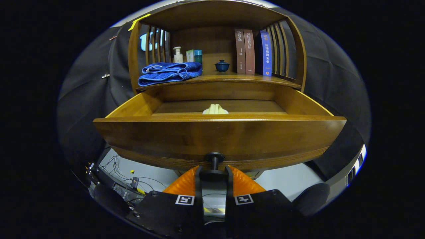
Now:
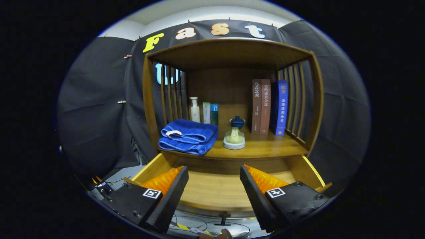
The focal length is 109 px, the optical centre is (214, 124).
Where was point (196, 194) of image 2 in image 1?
hidden
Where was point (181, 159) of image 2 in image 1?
[164, 105]
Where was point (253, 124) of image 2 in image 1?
[239, 64]
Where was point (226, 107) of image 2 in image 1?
[210, 55]
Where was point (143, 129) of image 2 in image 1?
[128, 98]
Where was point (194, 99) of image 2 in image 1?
[178, 48]
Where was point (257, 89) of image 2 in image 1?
[240, 35]
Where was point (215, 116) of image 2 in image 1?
[199, 59]
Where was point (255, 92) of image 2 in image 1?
[238, 37]
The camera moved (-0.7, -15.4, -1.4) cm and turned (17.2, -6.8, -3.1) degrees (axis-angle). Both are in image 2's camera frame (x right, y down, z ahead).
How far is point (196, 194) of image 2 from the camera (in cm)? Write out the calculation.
In image 1: hidden, so can't triangulate
Depth by eye ≈ 25.9 cm
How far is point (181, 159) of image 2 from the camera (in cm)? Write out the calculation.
In image 1: (164, 105)
Lens distortion: too large to triangulate
Depth by eye ≈ 44.4 cm
